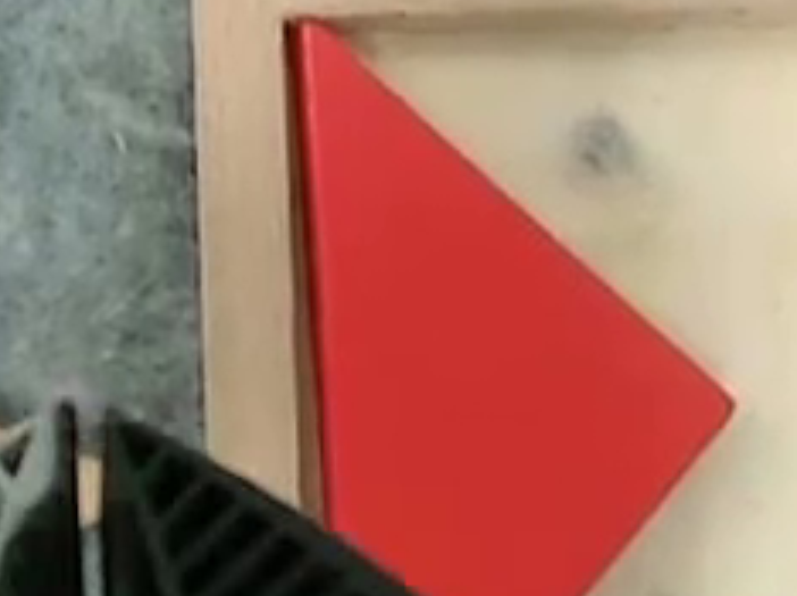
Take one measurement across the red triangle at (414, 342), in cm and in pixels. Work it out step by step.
True span ≈ 3.2 cm
Endpoints: (320, 446), (529, 217)
Apparent span = sqrt((529 - 320)^2 + (446 - 217)^2) = 310 px
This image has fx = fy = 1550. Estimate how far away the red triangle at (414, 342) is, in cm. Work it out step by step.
Distance from the camera = focal length * true span / apparent span = 1550 * 3.2 / 310 = 16.0 cm
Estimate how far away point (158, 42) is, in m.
0.165
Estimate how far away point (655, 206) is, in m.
0.166
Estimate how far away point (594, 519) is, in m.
0.160
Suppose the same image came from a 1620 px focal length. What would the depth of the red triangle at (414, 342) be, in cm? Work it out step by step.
Distance from the camera = focal length * true span / apparent span = 1620 * 3.2 / 310 = 16.7 cm
